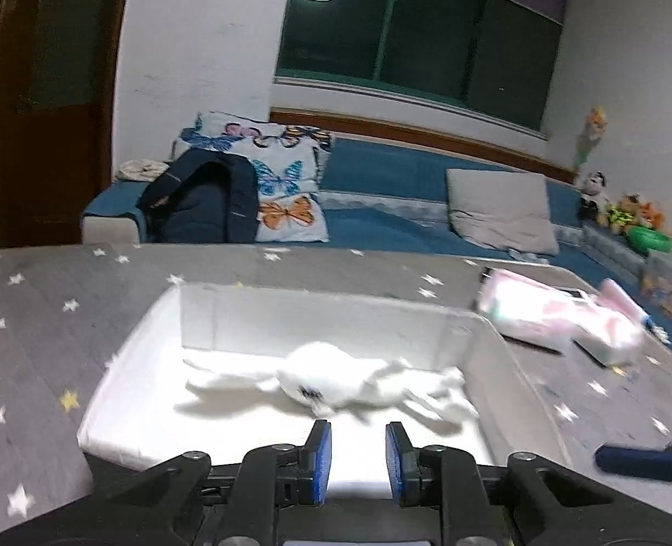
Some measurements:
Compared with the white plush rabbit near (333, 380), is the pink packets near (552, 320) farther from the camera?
Yes.

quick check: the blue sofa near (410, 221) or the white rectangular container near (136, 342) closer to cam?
The white rectangular container.

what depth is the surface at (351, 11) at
226 cm.

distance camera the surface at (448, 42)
245 cm.

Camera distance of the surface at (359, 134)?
214 cm.

